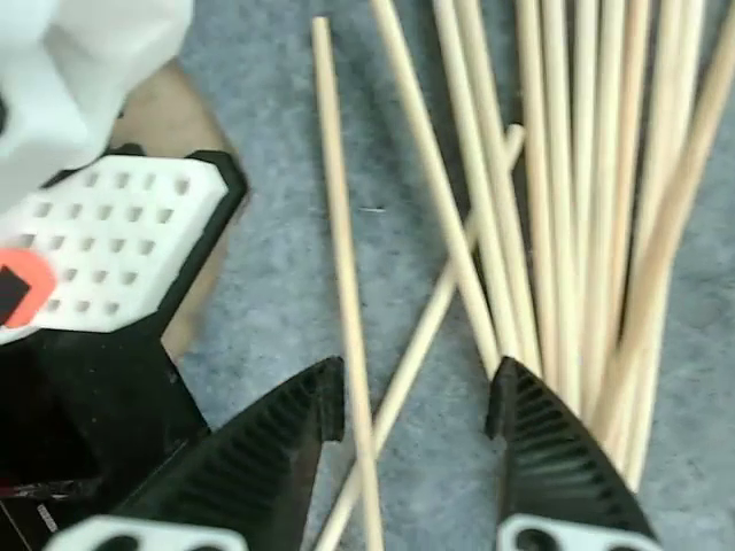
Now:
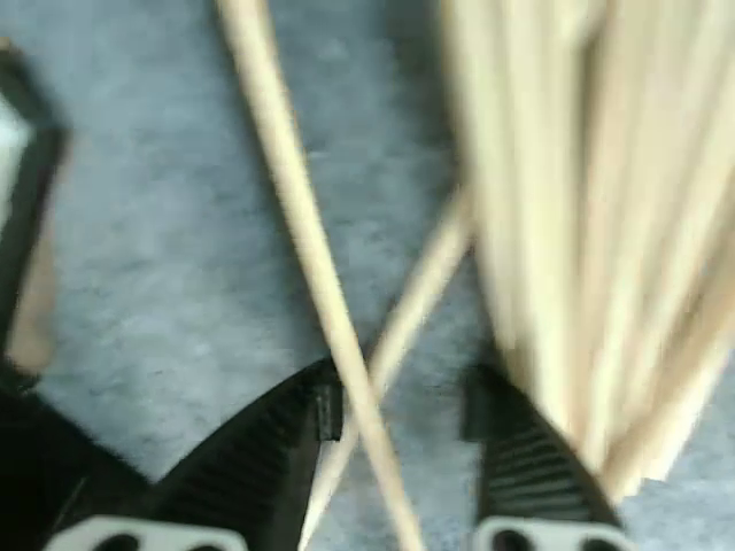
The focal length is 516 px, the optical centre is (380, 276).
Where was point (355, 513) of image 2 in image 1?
[382, 513]
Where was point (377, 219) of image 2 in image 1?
[414, 251]
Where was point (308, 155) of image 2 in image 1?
[377, 210]
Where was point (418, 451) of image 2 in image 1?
[435, 448]
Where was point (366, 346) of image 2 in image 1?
[402, 345]
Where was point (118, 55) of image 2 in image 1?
[288, 154]
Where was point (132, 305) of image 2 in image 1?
[257, 302]
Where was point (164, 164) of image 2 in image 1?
[298, 212]
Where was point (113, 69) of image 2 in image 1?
[283, 161]
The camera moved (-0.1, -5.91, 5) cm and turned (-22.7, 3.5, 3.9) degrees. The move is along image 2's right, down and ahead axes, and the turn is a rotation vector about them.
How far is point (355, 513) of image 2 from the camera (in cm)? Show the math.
In image 1: (382, 513)
Lens distortion: small
With the camera's turn undone = (382, 513) rotated by (22.7, -3.5, -3.9) degrees = (359, 294)
Parallax in y = 294 − 513 = -219 px
Pixels from centre = 294 − 276 = 18 px
Depth = (focal length × move down − pixels from centre × move ahead) / parallax = (516 × (-5.91) − 18 × 5) / (-219) = (-3049.56 − 90) / (-219) = -3139.56 / (-219) = 14.3 cm
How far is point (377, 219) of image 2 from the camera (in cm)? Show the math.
In image 1: (414, 251)
Lens distortion: small
With the camera's turn undone = (414, 251) rotated by (22.7, -3.5, -3.9) degrees = (374, 29)
Parallax in y = 29 − 219 = -190 px
Pixels from centre = 29 − 276 = -247 px
Depth = (focal length × move down − pixels from centre × move ahead) / parallax = (516 × (-5.91) − (-247) × 5) / (-190) = (-3049.56 − (-1235)) / (-190) = -1814.56 / (-190) = 9.6 cm
